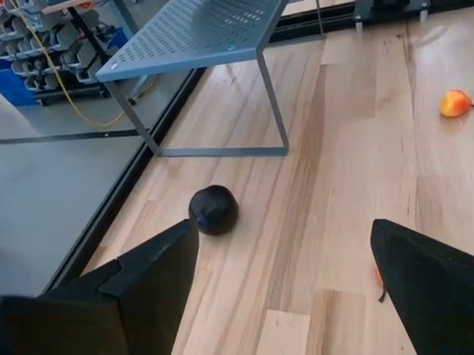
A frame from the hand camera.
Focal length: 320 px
Question: how far do I still have to push forward to be even with the black ball seen at <213, 209>
Answer: 22.0 cm.

Question: Which side would I find the black ball seen at <213, 209> on relative to my fingers, left or right?
Answer: Left.

